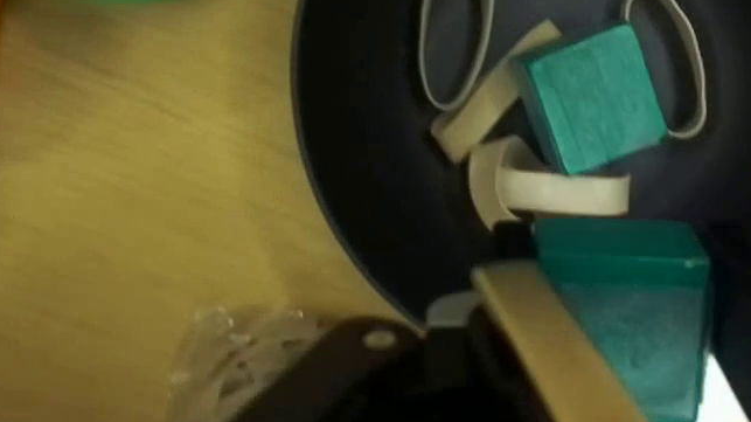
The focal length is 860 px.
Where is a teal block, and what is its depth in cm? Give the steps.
Position in the image: (593, 110)
Opposite edges: (530, 121), (651, 81)
Size in the image = √((651 − 530)² + (121 − 81)²) = 127 px
True size ≈ 4.0 cm
Depth = focal length × true size ÷ size in the image = 860 × 4.0 ÷ 127 = 27.1 cm
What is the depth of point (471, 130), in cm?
28.7
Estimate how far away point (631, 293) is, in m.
0.153
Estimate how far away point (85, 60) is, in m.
0.291
